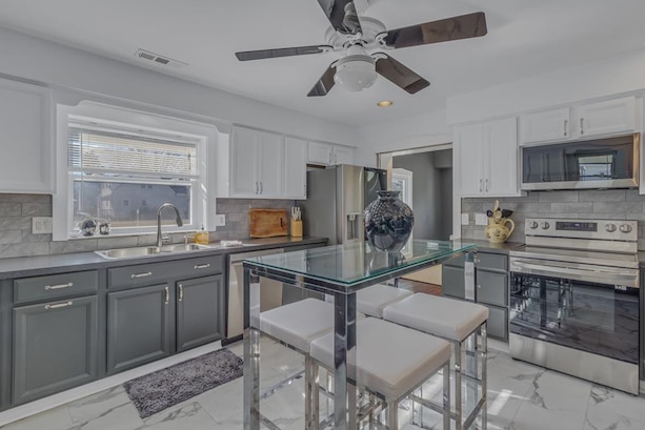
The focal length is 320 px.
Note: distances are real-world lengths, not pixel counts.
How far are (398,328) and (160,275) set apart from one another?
1.92 meters

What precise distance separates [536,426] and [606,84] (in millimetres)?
2573

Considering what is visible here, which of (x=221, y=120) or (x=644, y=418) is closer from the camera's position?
(x=644, y=418)

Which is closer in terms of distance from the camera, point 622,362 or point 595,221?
point 622,362

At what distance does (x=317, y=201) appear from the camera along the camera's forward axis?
4.01m

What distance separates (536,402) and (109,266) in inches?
121

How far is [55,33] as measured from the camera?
219cm

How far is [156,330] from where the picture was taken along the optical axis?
2.51 metres

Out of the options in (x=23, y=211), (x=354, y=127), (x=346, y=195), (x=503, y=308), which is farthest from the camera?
(x=354, y=127)

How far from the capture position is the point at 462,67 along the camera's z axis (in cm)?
270

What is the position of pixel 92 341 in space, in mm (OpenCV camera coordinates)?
(-1583, 868, 2210)

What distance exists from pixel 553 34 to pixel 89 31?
10.3 ft

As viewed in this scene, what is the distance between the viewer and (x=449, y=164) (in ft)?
20.6

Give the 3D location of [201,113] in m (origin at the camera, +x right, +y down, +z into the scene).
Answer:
(-1.17, -0.98, 3.10)

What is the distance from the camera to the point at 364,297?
1992 mm

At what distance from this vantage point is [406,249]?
1.80 m

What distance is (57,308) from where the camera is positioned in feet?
6.82

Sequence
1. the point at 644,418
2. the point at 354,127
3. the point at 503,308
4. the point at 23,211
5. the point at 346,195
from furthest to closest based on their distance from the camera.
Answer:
the point at 354,127 → the point at 346,195 → the point at 503,308 → the point at 23,211 → the point at 644,418

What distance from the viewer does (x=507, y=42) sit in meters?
2.29

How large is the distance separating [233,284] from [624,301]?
302cm

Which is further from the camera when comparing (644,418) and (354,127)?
(354,127)

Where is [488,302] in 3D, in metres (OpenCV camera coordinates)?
(1.51, 0.79, 2.93)

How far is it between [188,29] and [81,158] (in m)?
1.48
